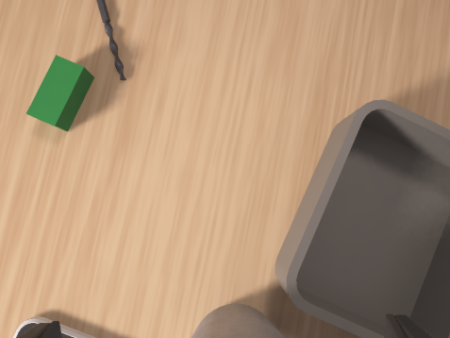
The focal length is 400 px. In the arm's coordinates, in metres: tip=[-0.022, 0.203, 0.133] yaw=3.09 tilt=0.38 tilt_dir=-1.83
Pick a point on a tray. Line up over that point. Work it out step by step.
Tray: pixel (394, 225)
Spot straight below the gripper: (223, 264)
Error right in the picture ~ 0.117 m
Error up in the picture ~ 0.023 m
Picture right, in the arm's axes = (cos(yaw), sin(yaw)) = (cos(3.09), sin(3.09)) = (-0.999, 0.052)
Picture up, in the arm's axes = (-sin(yaw), cos(yaw)) = (-0.052, -0.999)
Move = error right * picture right + error up * picture up = 0.117 * (-0.999, 0.052) + 0.023 * (-0.052, -0.999) = (-0.118, -0.017) m
New position = tip + move = (-0.022, 0.203) + (-0.118, -0.017) = (-0.140, 0.186) m
Length of the move = sqrt((-0.118)**2 + (-0.017)**2) = 0.119 m
Lined up to begin with (within 0.02 m)? 0.119 >= 0.02, so no
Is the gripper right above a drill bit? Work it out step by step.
Drill bit: pixel (107, 23)
Spot straight below the gripper: (223, 264)
Error right in the picture ~ -0.075 m
Error up in the picture ~ 0.160 m
Picture right, in the arm's axes = (cos(yaw), sin(yaw)) = (cos(3.09), sin(3.09)) = (-0.999, 0.052)
Picture up, in the arm's axes = (-sin(yaw), cos(yaw)) = (-0.052, -0.999)
Move = error right * picture right + error up * picture up = -0.075 * (-0.999, 0.052) + 0.160 * (-0.052, -0.999) = (0.067, -0.164) m
New position = tip + move = (-0.022, 0.203) + (0.067, -0.164) = (0.045, 0.039) m
Length of the move = sqrt(0.067**2 + (-0.164)**2) = 0.177 m
Lined up (within 0.02 m)? 0.177 >= 0.02, so no
